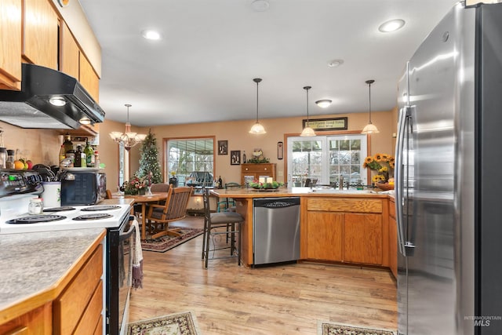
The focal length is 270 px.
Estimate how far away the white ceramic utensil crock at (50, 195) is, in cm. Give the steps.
Edges: (51, 181), (51, 208)
True span: about 20.2 cm
Span in pixels = 208 - 181 = 27 px
Depth = focal length * true span / span in pixels = 270 * 20.2 / 27 = 202.0 cm
